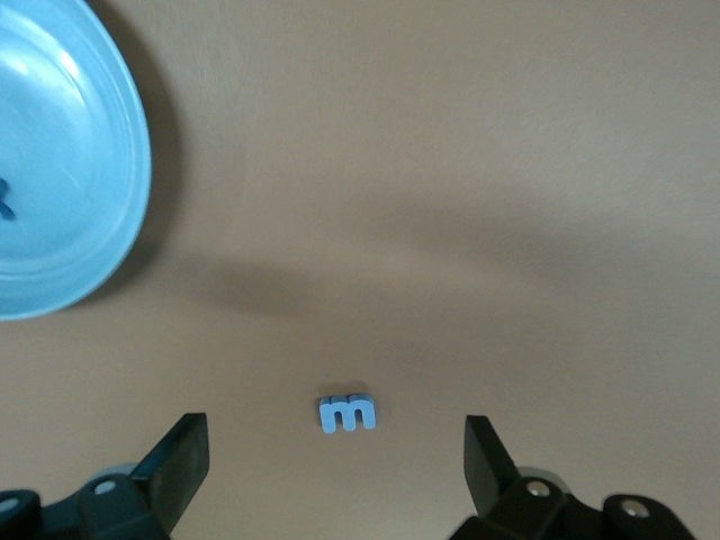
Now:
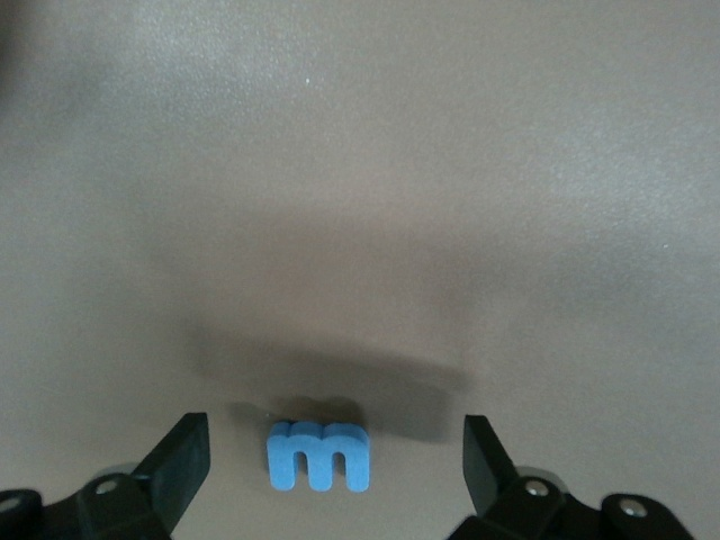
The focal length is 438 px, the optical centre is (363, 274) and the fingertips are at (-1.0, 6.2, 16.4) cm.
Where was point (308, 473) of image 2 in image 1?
[343, 422]
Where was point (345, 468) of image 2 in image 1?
[362, 417]
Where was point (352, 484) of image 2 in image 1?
[366, 425]
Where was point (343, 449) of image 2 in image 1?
[360, 407]
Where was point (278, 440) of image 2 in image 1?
[325, 406]
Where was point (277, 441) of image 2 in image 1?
[325, 407]
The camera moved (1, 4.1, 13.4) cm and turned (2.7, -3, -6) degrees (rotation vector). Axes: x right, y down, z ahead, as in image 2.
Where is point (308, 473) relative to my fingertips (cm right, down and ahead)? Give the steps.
Same point in image 1: (343, 422)
Lens distortion: small
With the camera's turn undone = (343, 422) rotated by (-2.7, 3, 6) degrees = (349, 443)
Parallax in x = 349 - 308 = 41 px
Pixels from centre = 349 - 363 = -14 px
Depth = (focal length * move right - pixels from centre * move ahead) / parallax = (438 * 1 - (-14) * 13.4) / 41 = (438 - (-187.6)) / 41 = 625.6 / 41 = 15.3 cm
Right of the camera = (x - centre x) * depth / focal length = (308 - 363) * 15.3 / 438 = -1.9 cm
Down from the camera = (y - centre y) * depth / focal length = (473 - 274) * 15.3 / 438 = 7.0 cm
Offset = (right, down, depth) - fingertips = (-1.9, 7.0, 15.3) - (-1.0, 6.2, 16.4) = (-0.9, 0.8, -1.1) cm
If I closed now, would that point be between the fingertips? yes
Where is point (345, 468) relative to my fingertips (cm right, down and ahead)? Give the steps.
Same point in image 1: (362, 417)
Lens distortion: small
With the camera's turn undone = (362, 417) rotated by (-2.7, 3, 6) degrees = (369, 441)
Parallax in y = 441 - 468 = -27 px
Pixels from centre = 441 - 274 = 167 px
Depth = (focal length * move down - pixels from centre * move ahead) / parallax = (438 * 4.1 - 167 * 13.4) / (-27) = (1795.8 - 2237.8) / (-27) = -442 / (-27) = 16.4 cm
Right of the camera = (x - centre x) * depth / focal length = (345 - 363) * 16.4 / 438 = -0.7 cm
Down from the camera = (y - centre y) * depth / focal length = (468 - 274) * 16.4 / 438 = 7.3 cm
Offset = (right, down, depth) - fingertips = (-0.7, 7.3, 16.4) - (-1.0, 6.2, 16.4) = (0.3, 1.1, 0.0) cm
If I closed now, would that point be between the fingertips? maybe
